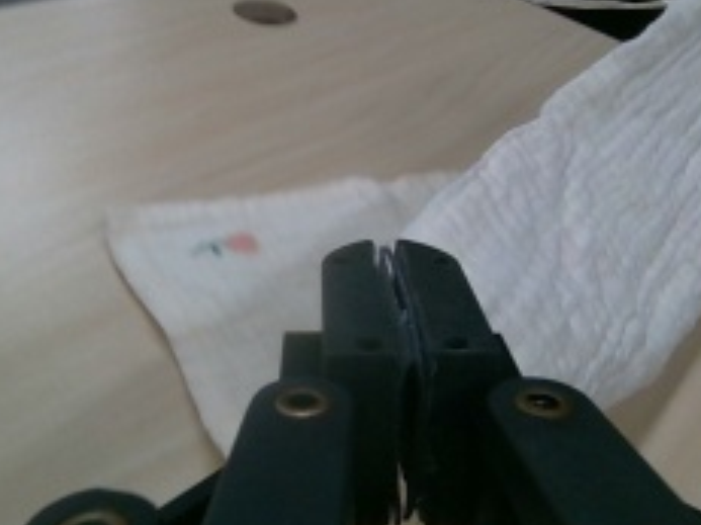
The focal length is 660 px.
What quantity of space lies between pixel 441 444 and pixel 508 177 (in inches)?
5.21

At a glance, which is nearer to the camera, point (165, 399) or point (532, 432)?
point (532, 432)

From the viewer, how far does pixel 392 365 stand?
0.263 feet

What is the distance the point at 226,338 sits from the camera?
0.255 m

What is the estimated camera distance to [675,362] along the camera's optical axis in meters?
0.290

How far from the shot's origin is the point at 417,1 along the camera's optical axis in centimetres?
56.3

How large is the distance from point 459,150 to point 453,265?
299 mm

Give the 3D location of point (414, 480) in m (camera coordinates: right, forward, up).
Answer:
(0.008, 0.084, -0.028)

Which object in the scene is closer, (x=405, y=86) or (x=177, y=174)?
(x=177, y=174)

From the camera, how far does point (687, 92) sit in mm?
251

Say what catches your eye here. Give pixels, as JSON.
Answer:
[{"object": "cloth", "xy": [605, 241]}]

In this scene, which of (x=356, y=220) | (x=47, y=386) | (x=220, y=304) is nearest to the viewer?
(x=47, y=386)

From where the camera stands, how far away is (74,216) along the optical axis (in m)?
0.289

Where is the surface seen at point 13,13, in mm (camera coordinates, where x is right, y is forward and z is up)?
(-222, 420, 164)

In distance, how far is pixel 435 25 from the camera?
20.80 inches

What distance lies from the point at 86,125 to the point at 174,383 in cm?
17.6

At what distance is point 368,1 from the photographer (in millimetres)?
544

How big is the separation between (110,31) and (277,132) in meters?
0.151
